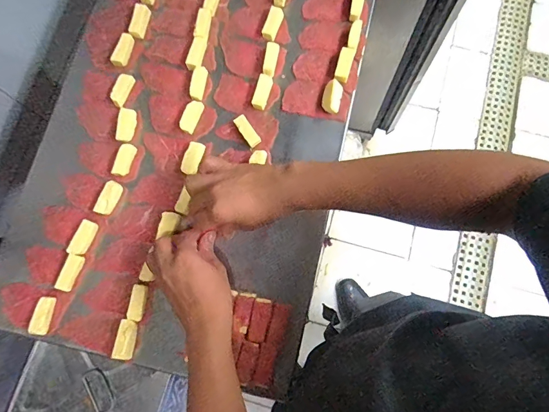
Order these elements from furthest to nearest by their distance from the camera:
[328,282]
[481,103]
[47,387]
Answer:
[481,103] > [328,282] > [47,387]

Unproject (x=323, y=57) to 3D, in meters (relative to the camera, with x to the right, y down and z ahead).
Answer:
(0.077, -0.229, 0.578)

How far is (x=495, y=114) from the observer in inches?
60.43

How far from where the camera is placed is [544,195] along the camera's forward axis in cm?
28.8

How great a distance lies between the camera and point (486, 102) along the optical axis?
156.3 cm

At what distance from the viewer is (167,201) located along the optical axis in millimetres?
548

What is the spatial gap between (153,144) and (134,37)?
0.578 feet

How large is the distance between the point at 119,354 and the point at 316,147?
0.373 m

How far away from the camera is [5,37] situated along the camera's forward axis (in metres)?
0.799

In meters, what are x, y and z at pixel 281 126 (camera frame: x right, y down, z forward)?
(0.012, -0.117, 0.558)

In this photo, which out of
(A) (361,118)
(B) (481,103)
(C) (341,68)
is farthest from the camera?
(B) (481,103)

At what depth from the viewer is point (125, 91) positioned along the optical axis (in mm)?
576

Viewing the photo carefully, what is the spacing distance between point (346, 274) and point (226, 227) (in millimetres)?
992

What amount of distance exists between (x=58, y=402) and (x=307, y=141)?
60.4 centimetres

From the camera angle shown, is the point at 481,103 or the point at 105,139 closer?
the point at 105,139

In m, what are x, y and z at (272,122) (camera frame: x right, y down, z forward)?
(-0.002, -0.124, 0.560)

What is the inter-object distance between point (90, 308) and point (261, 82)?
392 millimetres

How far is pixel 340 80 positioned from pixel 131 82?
0.312 meters

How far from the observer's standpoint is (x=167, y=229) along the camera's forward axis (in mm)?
519

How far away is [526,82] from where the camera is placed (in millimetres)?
1621

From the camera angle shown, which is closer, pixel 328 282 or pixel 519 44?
pixel 328 282

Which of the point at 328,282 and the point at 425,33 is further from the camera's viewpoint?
the point at 328,282

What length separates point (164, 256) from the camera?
1.503ft
